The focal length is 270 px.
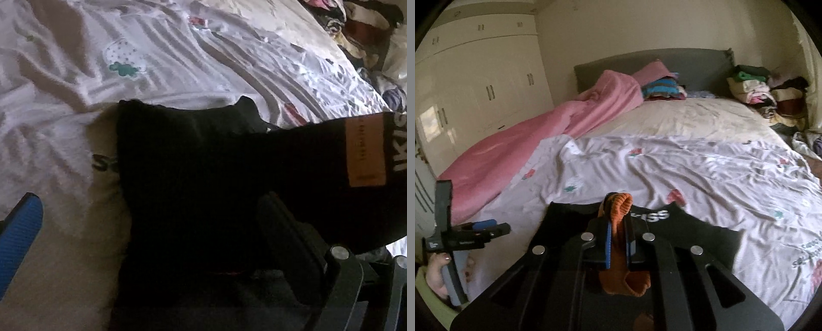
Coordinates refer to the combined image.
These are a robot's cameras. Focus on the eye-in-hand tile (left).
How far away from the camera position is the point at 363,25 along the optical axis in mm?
1445

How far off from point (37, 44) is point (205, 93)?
234mm

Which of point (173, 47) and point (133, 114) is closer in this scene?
point (133, 114)

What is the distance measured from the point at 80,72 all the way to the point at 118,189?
149mm

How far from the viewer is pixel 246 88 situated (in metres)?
0.404

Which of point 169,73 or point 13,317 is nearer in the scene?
point 13,317

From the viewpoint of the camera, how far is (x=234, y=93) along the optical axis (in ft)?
1.248

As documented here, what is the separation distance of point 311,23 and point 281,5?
0.614ft

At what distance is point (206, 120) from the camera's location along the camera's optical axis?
282mm

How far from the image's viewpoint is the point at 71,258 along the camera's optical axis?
0.557 feet

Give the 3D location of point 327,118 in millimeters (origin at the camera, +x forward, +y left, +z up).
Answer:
(479, -248, 81)

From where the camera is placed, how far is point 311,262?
76mm

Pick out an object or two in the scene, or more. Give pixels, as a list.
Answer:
- small black garment (205, 177)

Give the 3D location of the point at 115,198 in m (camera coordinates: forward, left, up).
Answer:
(0.213, 0.072, -0.029)

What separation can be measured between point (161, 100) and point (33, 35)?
0.687 feet

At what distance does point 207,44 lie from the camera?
44.0 centimetres

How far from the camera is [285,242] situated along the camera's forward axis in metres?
0.093
